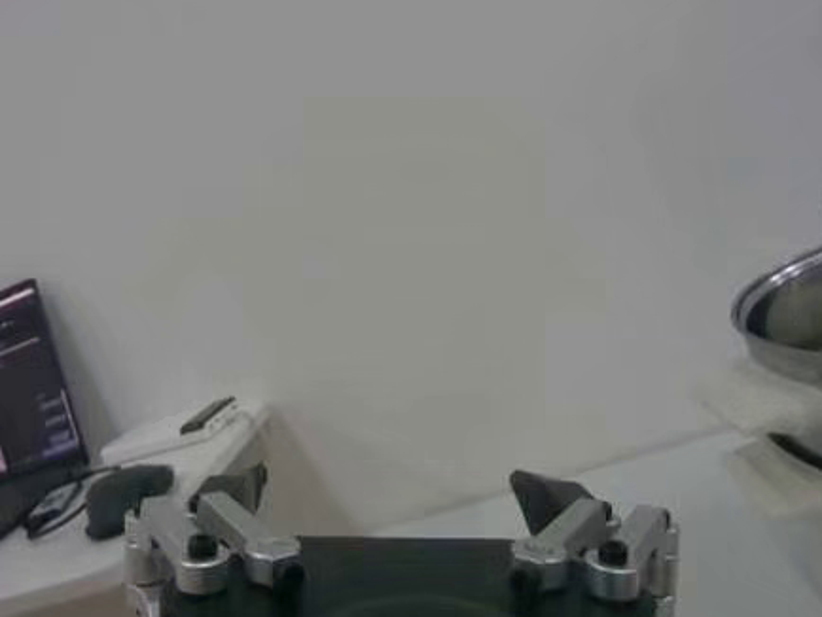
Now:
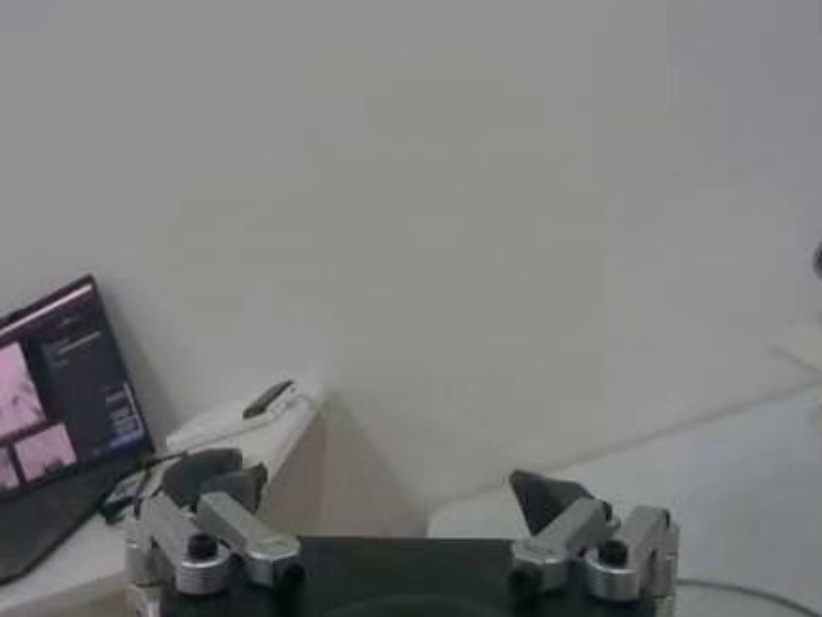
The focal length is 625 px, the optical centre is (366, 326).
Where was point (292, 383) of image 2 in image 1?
[233, 400]
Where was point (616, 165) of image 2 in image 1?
[561, 203]
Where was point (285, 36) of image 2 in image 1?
[245, 54]
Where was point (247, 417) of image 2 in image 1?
[184, 432]
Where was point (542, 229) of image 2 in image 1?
[488, 261]
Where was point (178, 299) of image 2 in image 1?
[123, 309]
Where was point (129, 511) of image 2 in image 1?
[54, 526]
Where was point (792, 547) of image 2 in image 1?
[706, 585]
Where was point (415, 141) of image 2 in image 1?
[369, 166]
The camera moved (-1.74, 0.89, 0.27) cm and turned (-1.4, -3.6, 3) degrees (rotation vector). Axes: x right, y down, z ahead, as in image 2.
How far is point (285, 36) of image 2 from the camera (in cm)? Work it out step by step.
In image 1: (245, 54)
Lens distortion: small
Corrected for the turn = (245, 54) rotated by (1.4, 3.6, -3) degrees = (270, 44)
Shift in x = 270 - 285 = -15 px
Pixels from centre = 270 - 366 = -96 px
Depth = (focal length · move right - pixels from centre · move ahead) / shift = (625 · (-1.74) - (-96) · 0.27) / (-15) = (-1087.5 - (-25.92)) / (-15) = -1061.58 / (-15) = 70.8 cm
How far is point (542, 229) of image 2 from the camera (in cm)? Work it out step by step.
In image 1: (488, 261)
Lens distortion: small
Corrected for the turn = (488, 261) rotated by (1.4, 3.6, -3) degrees = (526, 237)
Shift in x = 526 - 542 = -16 px
Pixels from centre = 526 - 366 = 160 px
Depth = (focal length · move right - pixels from centre · move ahead) / shift = (625 · (-1.74) - 160 · 0.27) / (-16) = (-1087.5 - 43.2) / (-16) = -1130.7 / (-16) = 70.7 cm
